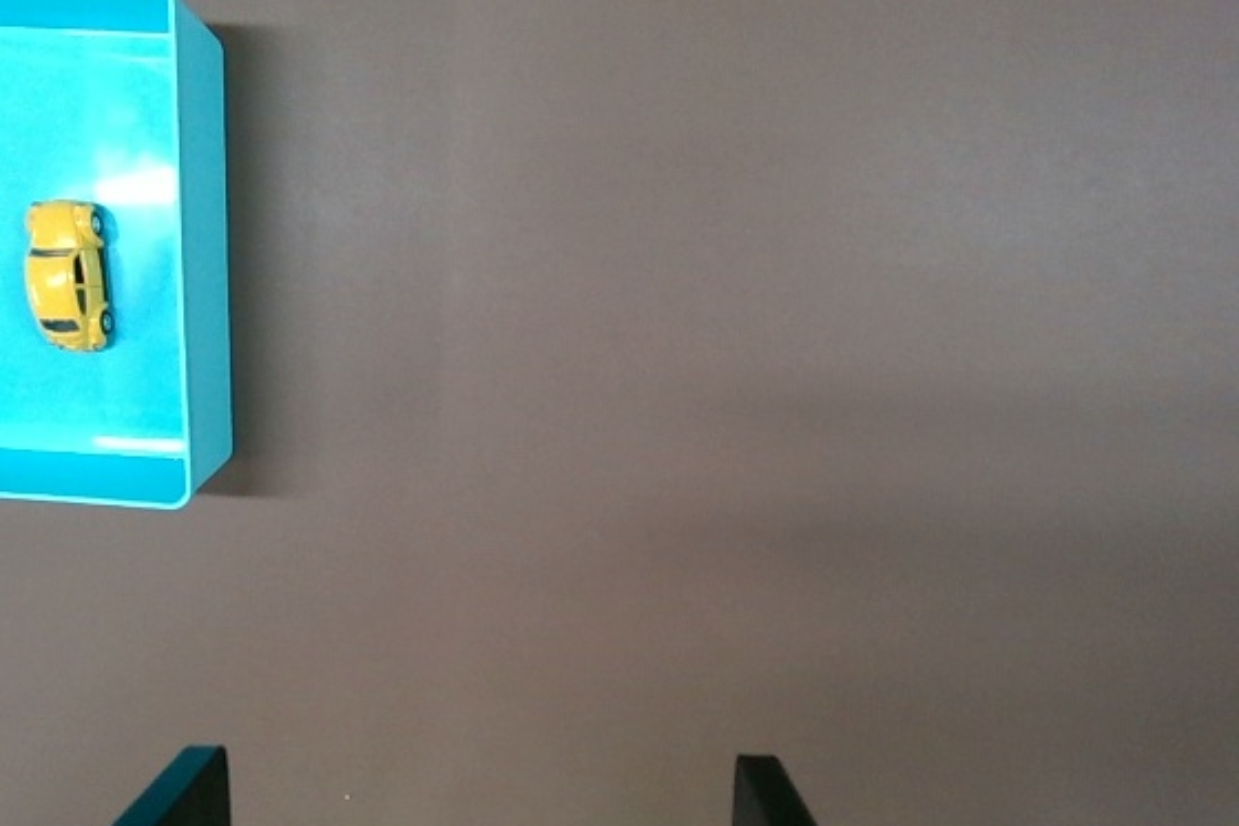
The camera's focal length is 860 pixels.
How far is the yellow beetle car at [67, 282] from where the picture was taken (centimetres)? 59.0
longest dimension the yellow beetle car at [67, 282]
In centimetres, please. 10.4
